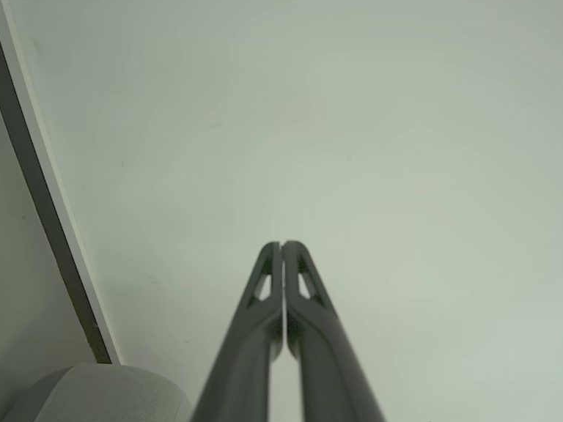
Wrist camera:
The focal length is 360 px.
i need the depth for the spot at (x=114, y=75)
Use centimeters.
It's roughly 59 centimeters from the lens.
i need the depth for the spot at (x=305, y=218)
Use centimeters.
It's roughly 72 centimeters from the lens.
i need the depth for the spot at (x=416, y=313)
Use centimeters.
It's roughly 83 centimeters from the lens.
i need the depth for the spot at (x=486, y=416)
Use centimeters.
It's roughly 102 centimeters from the lens.
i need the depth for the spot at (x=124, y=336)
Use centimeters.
It's roughly 90 centimeters from the lens.
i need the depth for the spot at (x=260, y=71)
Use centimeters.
It's roughly 59 centimeters from the lens.
